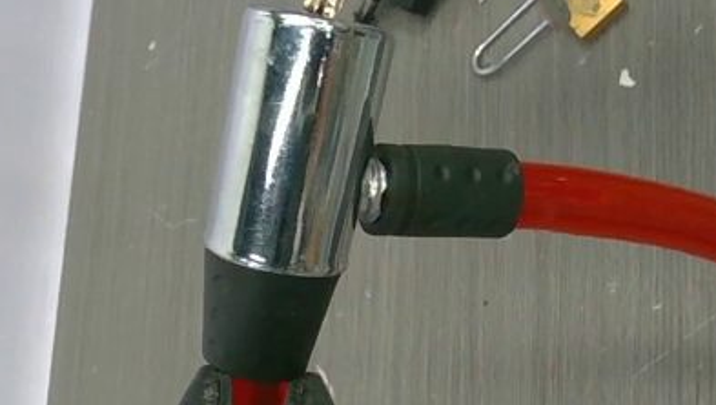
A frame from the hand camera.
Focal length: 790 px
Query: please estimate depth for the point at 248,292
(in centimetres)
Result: approximately 12.6cm
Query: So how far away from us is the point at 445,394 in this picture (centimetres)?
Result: approximately 43.9cm
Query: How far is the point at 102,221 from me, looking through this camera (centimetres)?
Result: approximately 68.6cm
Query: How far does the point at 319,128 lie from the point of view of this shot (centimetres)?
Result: approximately 12.3cm
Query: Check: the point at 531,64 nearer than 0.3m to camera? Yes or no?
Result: no
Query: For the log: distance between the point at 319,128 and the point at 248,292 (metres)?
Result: approximately 0.028m
